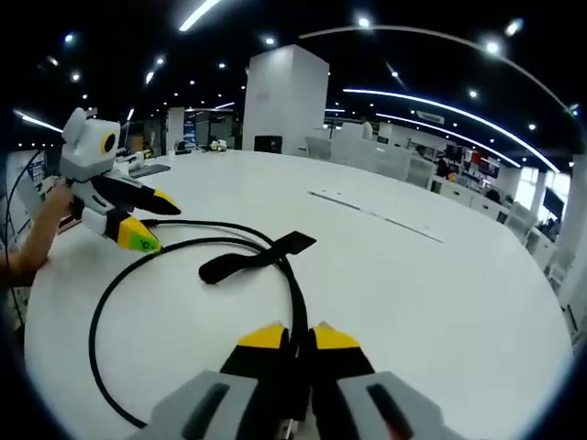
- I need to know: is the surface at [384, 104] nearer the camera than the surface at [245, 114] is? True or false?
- False
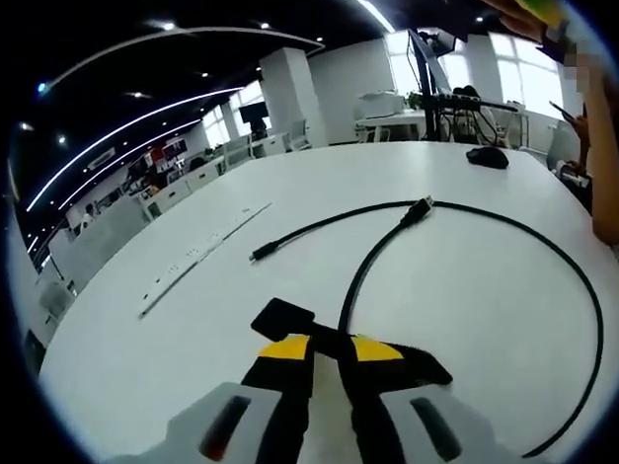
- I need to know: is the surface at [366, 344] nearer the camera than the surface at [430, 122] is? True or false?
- True
